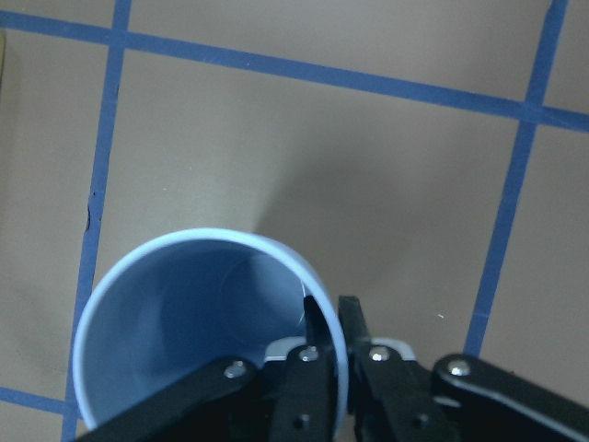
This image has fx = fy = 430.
> How far must the end effector move forward until its tips are level with the cup near (197, 296) in centimetres?
5.4 cm
> How much do the fingers need to go left or right to get in line with the cup near (197, 296) in centimetres?
left by 6.5 cm
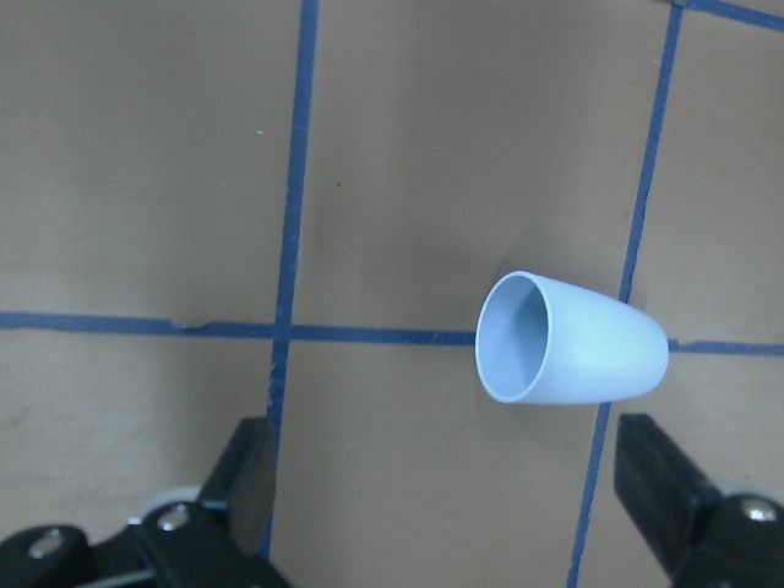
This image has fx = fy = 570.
> How far must the end effector move forward until its tips are level with the cup near (556, 342) in centimetres?
16.0 cm
> How much do the fingers need to go left or right to get in line with the cup near (556, 342) in centimetres?
right by 7.1 cm
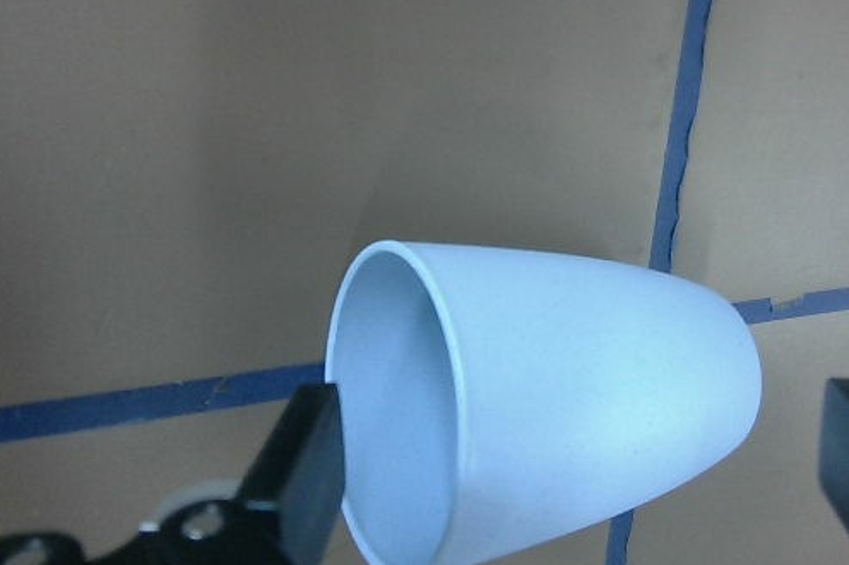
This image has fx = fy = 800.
> How far must the end effector move forward until its tips are level with the cup near (533, 392) in centimetres?
0.8 cm
> How much do the fingers need to go left or right to get in line with the cup near (533, 392) in centimetres?
left by 0.9 cm
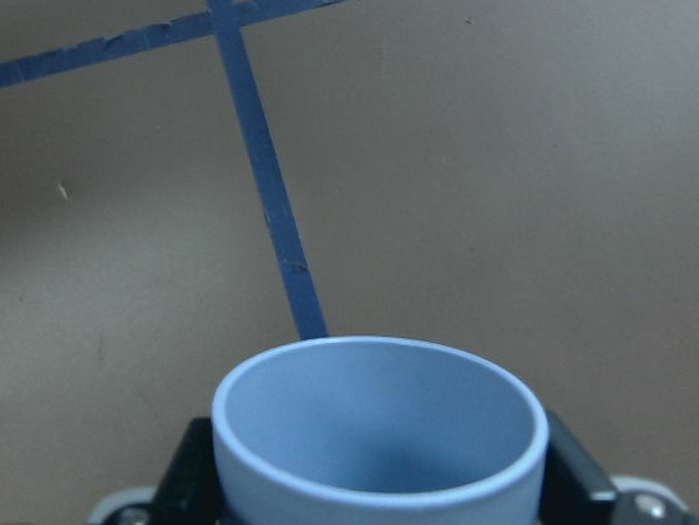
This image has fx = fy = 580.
> How much do the fingers need to go left or right to get in line with the cup near (353, 430) in centimetres?
left by 0.5 cm
